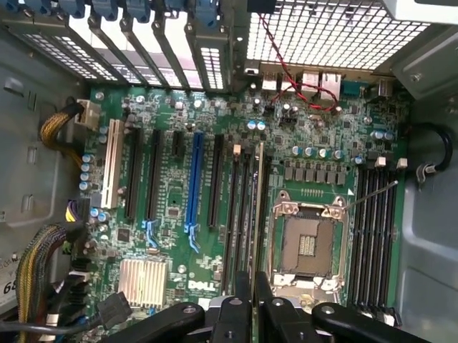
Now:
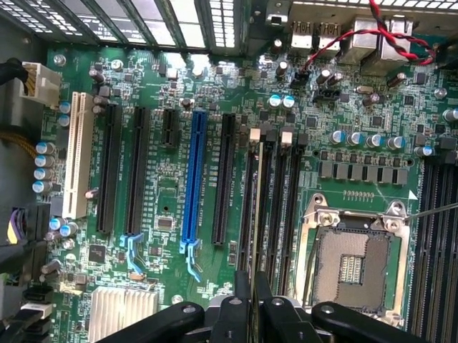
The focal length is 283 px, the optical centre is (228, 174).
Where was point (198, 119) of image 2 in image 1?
[198, 138]
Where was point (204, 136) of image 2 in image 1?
[202, 150]
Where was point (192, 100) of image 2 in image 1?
[193, 124]
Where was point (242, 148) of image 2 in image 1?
[229, 158]
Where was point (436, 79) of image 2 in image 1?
[365, 110]
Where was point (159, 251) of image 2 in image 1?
[169, 233]
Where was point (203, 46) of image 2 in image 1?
[201, 86]
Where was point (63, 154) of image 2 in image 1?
[100, 163]
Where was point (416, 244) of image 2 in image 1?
[353, 227]
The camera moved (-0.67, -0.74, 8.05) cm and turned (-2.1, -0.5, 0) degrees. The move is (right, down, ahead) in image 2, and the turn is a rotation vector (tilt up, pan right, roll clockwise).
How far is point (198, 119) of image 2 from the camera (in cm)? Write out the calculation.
In image 1: (198, 138)
Lens distortion: small
With the camera's turn undone = (198, 138) rotated by (2.1, 0.5, 0) degrees = (200, 127)
Shift in y = 127 - 119 = 8 px, too small to triangulate
Estimated depth ≈ 19.3 cm
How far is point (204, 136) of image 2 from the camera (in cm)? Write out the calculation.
In image 1: (202, 150)
Lens distortion: small
With the camera's turn undone = (202, 150) rotated by (2.1, 0.5, 0) degrees = (204, 140)
Shift in y = 140 - 136 = 4 px, too small to triangulate
Estimated depth ≈ 19.4 cm
